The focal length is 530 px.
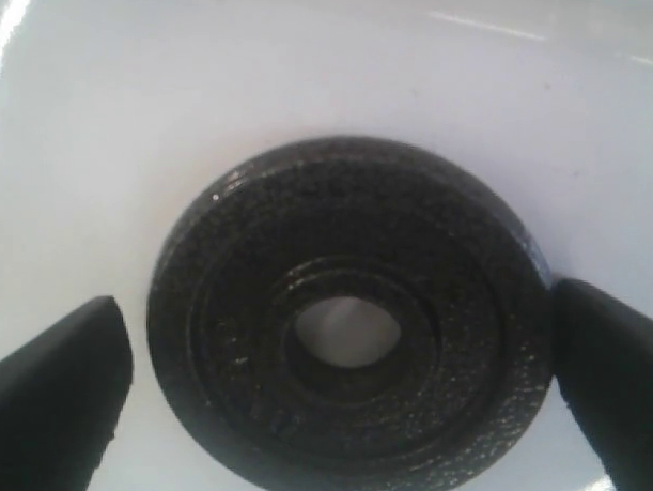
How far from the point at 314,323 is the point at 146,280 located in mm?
40

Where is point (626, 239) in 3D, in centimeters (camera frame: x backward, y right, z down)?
(-11.0, 6.2, -0.1)

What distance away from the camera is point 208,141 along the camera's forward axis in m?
0.111

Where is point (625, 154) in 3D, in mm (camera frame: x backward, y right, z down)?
(-105, 60, -18)

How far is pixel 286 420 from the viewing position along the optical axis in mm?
113

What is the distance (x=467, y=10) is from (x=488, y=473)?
0.341ft

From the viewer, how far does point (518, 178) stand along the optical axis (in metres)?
0.108

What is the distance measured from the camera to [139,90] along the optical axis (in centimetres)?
10.9

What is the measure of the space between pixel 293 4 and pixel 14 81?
6.2cm

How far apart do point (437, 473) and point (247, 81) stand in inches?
3.56

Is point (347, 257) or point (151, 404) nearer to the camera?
point (347, 257)

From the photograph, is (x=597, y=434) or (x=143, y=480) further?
(x=143, y=480)

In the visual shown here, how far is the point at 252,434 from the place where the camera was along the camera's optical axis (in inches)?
4.52

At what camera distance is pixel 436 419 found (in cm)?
11.1

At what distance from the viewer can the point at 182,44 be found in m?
0.106

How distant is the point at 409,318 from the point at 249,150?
48 mm

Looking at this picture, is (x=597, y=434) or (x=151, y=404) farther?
(x=151, y=404)

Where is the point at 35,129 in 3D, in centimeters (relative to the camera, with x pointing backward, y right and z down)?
(-11.4, -6.3, -2.5)

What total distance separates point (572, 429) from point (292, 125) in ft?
0.306

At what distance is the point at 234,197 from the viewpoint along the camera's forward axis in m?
0.099

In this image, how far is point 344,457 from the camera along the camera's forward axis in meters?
0.115
